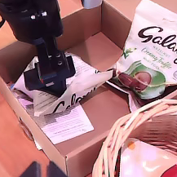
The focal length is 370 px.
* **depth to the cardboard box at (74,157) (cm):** 40
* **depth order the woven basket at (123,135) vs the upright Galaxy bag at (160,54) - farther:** upright Galaxy bag
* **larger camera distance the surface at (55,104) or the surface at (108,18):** surface at (108,18)
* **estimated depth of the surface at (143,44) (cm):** 51
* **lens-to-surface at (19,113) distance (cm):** 48
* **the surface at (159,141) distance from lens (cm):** 41
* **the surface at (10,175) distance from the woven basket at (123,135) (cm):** 18
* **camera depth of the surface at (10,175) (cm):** 46
